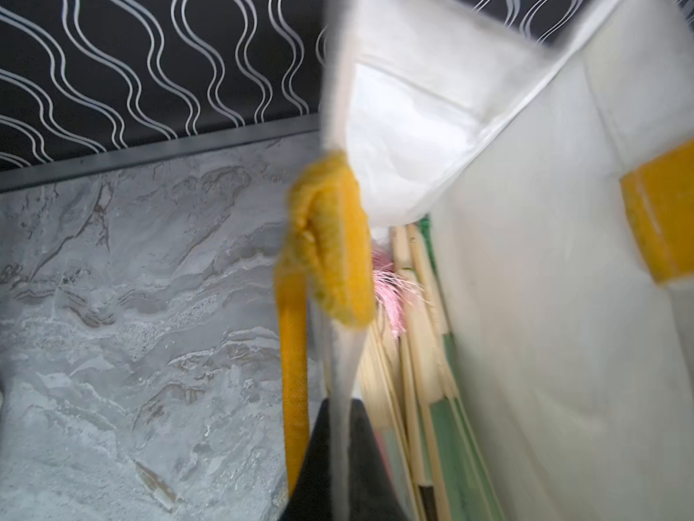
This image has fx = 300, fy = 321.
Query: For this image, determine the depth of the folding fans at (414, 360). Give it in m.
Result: 0.257 meters
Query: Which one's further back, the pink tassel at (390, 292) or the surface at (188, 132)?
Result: the surface at (188, 132)
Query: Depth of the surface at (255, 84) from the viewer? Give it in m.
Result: 0.308 meters
